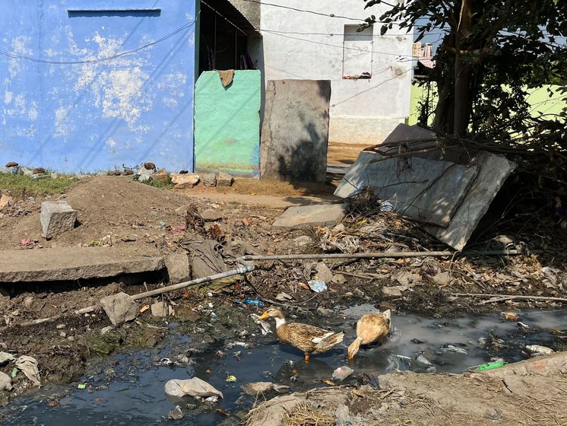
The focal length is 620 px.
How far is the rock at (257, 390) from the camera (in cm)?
477.7
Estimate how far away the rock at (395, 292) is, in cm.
691.8
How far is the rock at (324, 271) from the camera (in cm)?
709.4
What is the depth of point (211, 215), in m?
8.070
